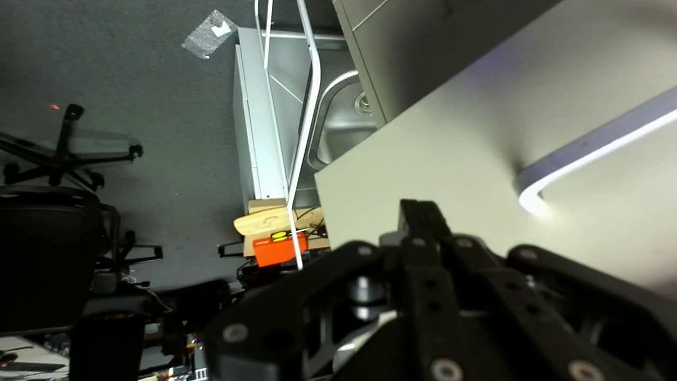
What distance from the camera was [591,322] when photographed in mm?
108

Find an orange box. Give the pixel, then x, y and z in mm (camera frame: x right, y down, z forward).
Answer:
(277, 251), at (-216, 204, 1315)

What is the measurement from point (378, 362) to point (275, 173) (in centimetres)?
110.9

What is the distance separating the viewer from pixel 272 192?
114.9 cm

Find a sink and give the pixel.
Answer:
(349, 127)

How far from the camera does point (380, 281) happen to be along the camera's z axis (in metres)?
0.122

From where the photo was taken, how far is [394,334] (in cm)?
9.2

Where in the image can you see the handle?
[598, 143]

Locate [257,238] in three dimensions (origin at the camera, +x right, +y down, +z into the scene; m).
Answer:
(-0.282, 0.159, 1.295)

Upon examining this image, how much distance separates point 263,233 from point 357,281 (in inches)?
45.90

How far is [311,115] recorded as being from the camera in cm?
77.2

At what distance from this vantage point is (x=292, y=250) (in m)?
1.327

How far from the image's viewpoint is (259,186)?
1.153 m

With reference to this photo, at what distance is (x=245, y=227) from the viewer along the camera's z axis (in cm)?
118.8

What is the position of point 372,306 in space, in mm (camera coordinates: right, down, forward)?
(10, 37, 123)
